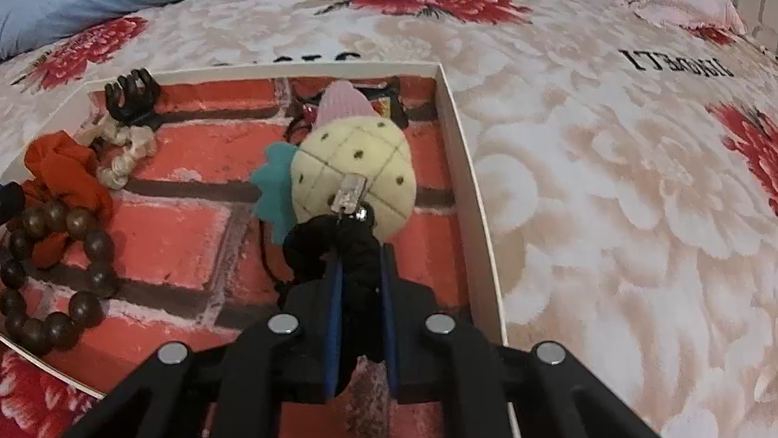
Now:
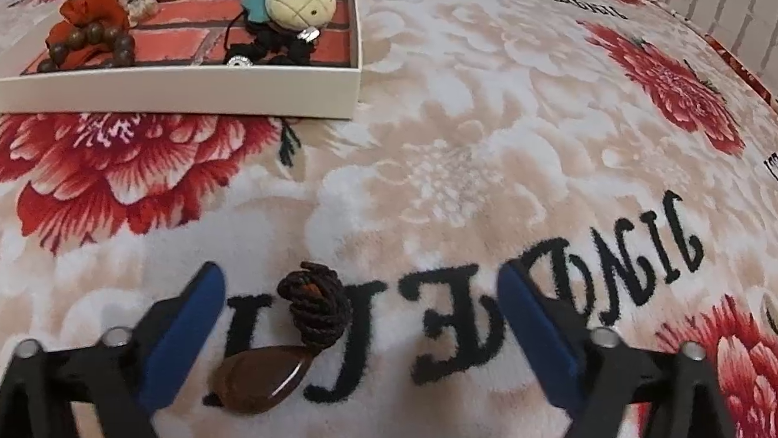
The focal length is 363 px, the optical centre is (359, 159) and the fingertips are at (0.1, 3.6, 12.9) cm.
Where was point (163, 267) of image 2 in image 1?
out of view
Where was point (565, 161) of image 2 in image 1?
[722, 427]
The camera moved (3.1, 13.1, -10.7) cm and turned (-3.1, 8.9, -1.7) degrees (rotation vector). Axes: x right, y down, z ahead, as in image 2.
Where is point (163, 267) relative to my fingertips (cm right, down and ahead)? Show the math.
Same point in image 1: out of view, so can't triangulate
Estimated depth ≈ 13.7 cm
Right of the camera ≈ -8.5 cm
Down from the camera ≈ 4.7 cm
From the fingertips = (right, down, depth) − fingertips = (-8.5, 4.7, 13.7) − (0.1, 3.6, 12.9) = (-8.6, 1.1, 0.8) cm
If I closed now, would that point be between the fingertips? no
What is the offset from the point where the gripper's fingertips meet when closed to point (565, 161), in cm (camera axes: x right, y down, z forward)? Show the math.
Same point in image 1: (722, 427)
Lens distortion: too large to triangulate
Estimated depth ≈ 20.0 cm
Right of the camera ≈ 12.8 cm
Down from the camera ≈ 0.1 cm
From the fingertips = (right, down, depth) − fingertips = (12.8, 0.1, 20.0) − (0.1, 3.6, 12.9) = (12.7, -3.5, 7.1) cm
If I closed now, would that point be between the fingertips? no
